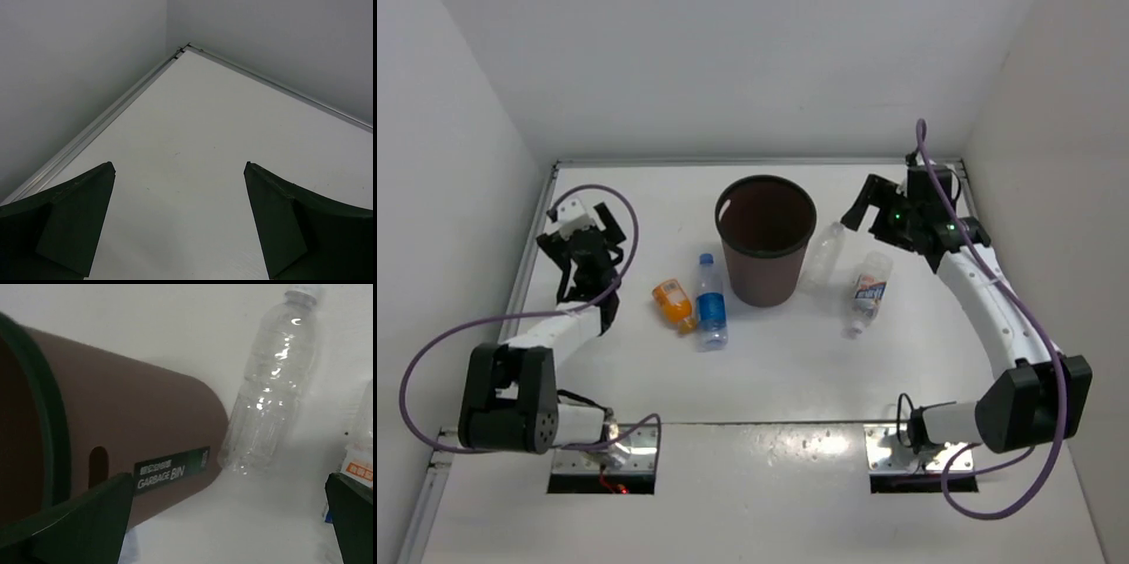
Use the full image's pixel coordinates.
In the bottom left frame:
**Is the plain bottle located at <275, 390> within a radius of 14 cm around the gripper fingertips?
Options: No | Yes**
No

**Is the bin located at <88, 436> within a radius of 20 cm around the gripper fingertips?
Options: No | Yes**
Yes

